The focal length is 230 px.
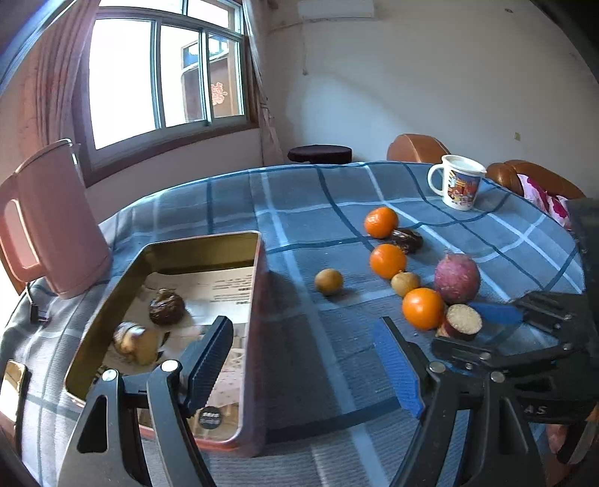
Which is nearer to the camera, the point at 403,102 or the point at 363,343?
the point at 363,343

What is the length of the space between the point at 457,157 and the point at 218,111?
6.563ft

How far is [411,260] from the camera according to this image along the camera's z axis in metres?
0.26

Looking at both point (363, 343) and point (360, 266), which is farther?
point (360, 266)

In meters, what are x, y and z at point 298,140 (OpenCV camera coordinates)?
(-0.030, -1.352, 2.407)

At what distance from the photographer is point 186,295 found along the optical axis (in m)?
0.22

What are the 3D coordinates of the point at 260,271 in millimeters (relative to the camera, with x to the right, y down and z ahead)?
(-35, 11, 195)

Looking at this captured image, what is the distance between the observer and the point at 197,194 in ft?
1.21

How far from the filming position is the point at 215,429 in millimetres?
112

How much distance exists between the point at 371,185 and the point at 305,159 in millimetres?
1738

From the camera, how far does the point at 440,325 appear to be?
160mm

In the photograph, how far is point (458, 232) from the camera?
30.8 centimetres

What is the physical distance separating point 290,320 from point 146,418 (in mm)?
148

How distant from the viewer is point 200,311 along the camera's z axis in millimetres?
204

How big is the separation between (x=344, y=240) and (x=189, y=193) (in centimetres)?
28.3

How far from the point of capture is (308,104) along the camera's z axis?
213.2 centimetres

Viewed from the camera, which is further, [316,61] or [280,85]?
[280,85]
